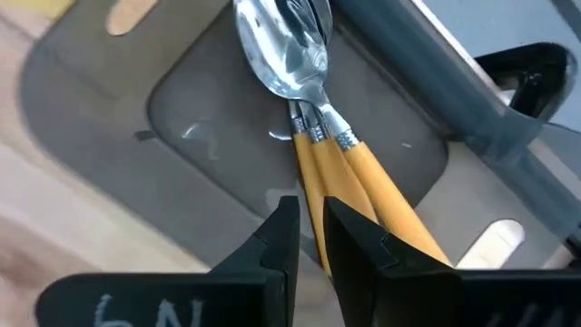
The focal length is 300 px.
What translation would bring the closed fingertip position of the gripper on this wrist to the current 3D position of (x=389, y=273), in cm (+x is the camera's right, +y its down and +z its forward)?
(0.9, 0.4, -5.1)

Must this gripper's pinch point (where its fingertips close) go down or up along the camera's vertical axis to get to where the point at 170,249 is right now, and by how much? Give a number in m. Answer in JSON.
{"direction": "down", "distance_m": 0.036}

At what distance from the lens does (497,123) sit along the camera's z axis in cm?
17.1

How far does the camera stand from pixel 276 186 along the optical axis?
0.613 ft

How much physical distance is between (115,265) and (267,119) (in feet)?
0.42

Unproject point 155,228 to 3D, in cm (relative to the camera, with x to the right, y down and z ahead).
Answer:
(-8.1, 4.1, 17.9)

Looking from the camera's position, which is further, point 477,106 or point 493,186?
point 493,186

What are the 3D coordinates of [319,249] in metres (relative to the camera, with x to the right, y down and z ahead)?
(0.020, 0.058, 0.192)

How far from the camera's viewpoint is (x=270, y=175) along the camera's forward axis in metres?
0.19

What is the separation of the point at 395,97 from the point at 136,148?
0.16m

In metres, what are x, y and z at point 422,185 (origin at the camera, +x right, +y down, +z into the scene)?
(0.091, 0.017, 0.200)

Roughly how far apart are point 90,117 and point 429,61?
193mm

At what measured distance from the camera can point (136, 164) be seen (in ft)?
0.57

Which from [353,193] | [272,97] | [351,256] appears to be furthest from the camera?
[272,97]

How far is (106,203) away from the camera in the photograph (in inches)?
6.79

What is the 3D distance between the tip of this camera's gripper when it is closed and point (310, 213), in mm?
83

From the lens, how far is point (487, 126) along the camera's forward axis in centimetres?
17.6

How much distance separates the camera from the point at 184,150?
176 millimetres

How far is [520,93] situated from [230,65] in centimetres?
17.1

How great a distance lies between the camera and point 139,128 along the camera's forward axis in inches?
6.72

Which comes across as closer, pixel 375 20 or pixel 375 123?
pixel 375 20

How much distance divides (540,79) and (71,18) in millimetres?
266

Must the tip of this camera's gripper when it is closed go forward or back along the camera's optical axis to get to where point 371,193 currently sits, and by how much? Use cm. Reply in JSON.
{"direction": "forward", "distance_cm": 4.6}

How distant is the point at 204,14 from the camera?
16.8cm

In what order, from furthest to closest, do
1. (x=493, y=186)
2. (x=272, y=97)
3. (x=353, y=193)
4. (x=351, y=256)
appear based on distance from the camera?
(x=493, y=186), (x=272, y=97), (x=353, y=193), (x=351, y=256)

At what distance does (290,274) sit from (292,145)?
13.1cm

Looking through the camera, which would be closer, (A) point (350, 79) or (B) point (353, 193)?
(B) point (353, 193)
